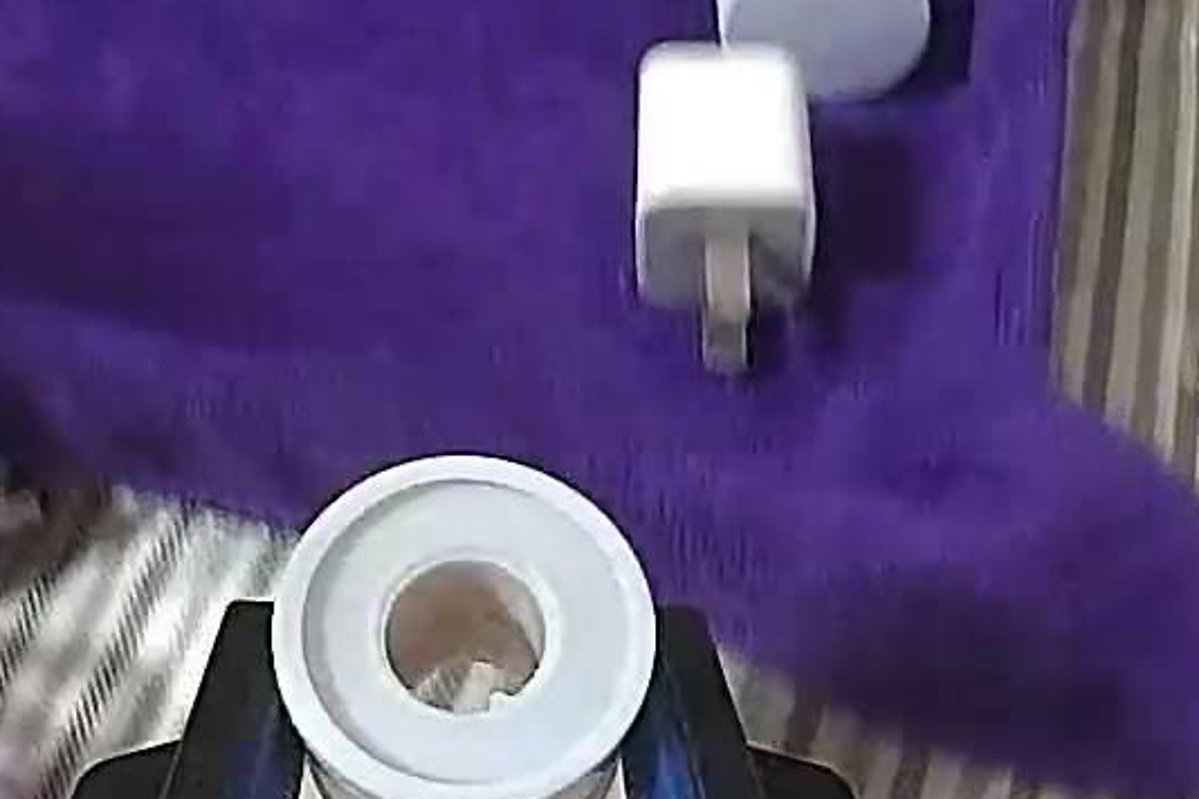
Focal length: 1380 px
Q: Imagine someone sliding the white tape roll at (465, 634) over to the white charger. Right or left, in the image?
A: right
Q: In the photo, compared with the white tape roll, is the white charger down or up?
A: up
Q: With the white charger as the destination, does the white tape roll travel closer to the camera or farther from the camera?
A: farther
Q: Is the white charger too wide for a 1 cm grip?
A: yes
